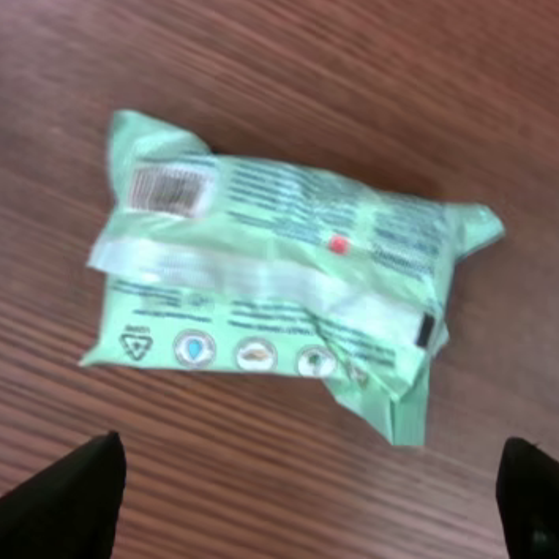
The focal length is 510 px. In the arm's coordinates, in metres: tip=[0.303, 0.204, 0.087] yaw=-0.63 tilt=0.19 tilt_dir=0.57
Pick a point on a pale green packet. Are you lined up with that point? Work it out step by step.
Pale green packet: at (278, 266)
Going straight down, the gripper lands at: (296, 333)
Error right in the picture ≈ -0.006 m
Error up in the picture ≈ 0.022 m
Picture right, in the arm's axes = (cos(yaw), sin(yaw)) = (cos(-0.63), sin(-0.63)) = (0.808, -0.589)
Picture up, in the arm's axes = (-sin(yaw), cos(yaw)) = (0.589, 0.808)
Move = error right * picture right + error up * picture up = -0.006 * (0.808, -0.589) + 0.022 * (0.589, 0.808) = (0.008, 0.021) m
Target = tip + move = (0.303, 0.204) + (0.008, 0.021) = (0.311, 0.225) m
Distance to move = sqrt(0.008^2 + 0.021^2) = 0.022 m
Lined up (within 0.02 m)? 0.022 >= 0.02, so no
